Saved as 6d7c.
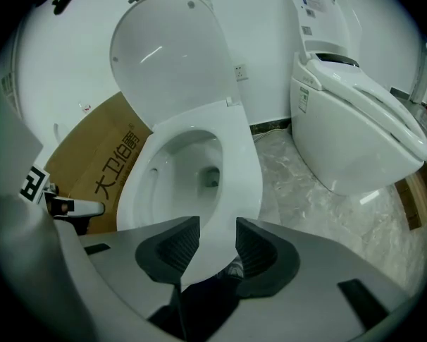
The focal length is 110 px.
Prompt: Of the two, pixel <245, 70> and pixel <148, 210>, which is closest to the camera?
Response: pixel <148, 210>

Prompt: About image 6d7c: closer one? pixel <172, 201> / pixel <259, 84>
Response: pixel <172, 201>

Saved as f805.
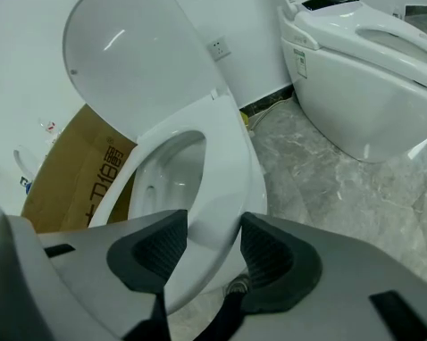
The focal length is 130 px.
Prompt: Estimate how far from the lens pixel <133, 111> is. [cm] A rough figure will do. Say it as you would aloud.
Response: thirty-three centimetres

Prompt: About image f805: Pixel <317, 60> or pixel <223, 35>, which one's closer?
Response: pixel <317, 60>

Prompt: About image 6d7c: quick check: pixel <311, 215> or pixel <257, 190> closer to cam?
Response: pixel <257, 190>

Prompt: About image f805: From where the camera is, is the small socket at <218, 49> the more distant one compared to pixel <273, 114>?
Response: no

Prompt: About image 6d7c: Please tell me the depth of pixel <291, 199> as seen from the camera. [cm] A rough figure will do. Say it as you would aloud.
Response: forty-four centimetres

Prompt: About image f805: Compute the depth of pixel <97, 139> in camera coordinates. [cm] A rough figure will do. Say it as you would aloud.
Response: forty-four centimetres

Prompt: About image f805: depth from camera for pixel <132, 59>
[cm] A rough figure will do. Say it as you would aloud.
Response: twenty-one centimetres

